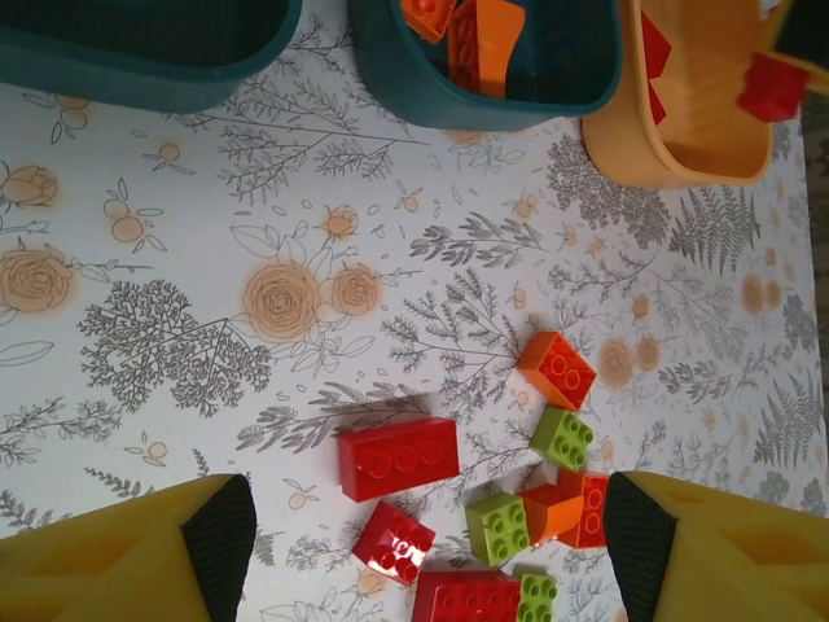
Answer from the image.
The fingertips would draw even with the light green brick near (496, 518) after a forward move of 5.7 inches.
From the viewpoint of this photo, the orange curved lego near (553, 512) is 12.2 inches away.
The lateral move that lines the hand up with the light green brick near (496, 518) is 1.7 inches to the right.
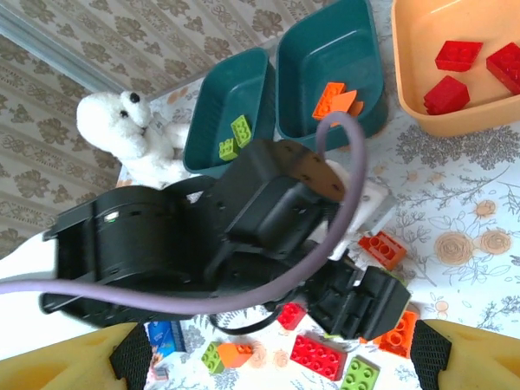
The fingertips would draw even with the small green brick near (358, 383) after a forward move of 7.3 inches.
From the viewpoint of this photo, the orange lego near (381, 246) is 15.8 inches away.
The lateral move that lines the hand up with the orange lego near (381, 246) is 4.9 inches to the right.
